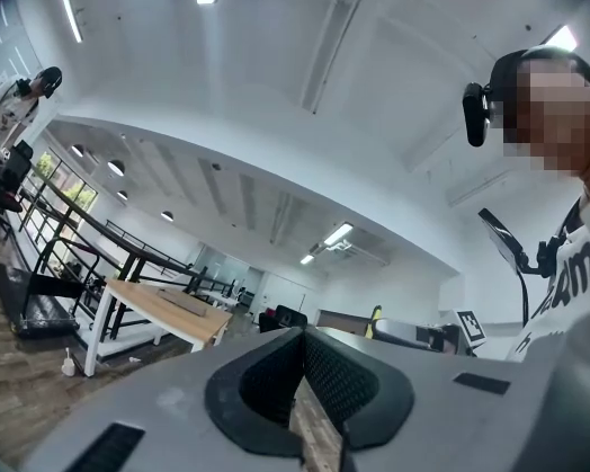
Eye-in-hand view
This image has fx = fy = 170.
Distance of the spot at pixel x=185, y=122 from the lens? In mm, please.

1598 mm

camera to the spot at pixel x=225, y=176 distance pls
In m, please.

4.549 m

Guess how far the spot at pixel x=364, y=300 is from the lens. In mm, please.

3966 mm

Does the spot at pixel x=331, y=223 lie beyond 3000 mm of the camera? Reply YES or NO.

YES

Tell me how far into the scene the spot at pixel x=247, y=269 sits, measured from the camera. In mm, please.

6444 mm

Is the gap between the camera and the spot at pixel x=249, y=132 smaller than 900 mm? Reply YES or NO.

NO

